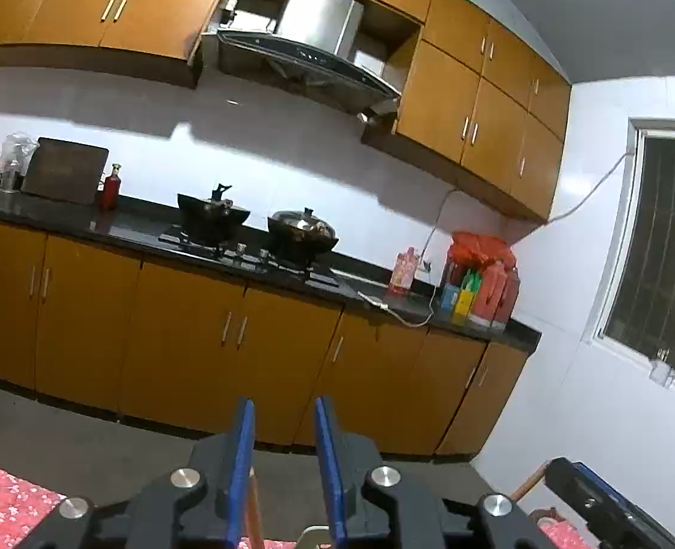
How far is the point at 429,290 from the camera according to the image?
2173 millimetres

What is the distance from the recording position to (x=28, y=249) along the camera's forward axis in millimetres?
965

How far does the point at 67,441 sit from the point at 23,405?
0.29m

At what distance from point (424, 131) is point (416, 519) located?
5.631 feet

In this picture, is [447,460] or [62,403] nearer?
[62,403]

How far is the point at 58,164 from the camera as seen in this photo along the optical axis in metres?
1.34

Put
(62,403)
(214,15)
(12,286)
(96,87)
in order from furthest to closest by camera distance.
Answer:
(96,87) → (214,15) → (62,403) → (12,286)

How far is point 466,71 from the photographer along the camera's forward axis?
1585 millimetres

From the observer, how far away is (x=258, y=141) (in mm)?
1707

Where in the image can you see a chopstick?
(256, 527)

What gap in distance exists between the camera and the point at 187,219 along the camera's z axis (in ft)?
4.56

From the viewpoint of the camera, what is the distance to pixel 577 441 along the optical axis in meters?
1.37

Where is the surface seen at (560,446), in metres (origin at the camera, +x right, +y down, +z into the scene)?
(1.135, 0.781, 1.434)

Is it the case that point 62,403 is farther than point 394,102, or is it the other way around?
point 394,102

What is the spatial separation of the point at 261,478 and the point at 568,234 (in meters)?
1.97

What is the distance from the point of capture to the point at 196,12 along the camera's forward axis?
3.797 feet

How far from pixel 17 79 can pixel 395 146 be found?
203.9cm

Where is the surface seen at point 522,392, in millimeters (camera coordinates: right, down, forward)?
(1037, 606, 1782)
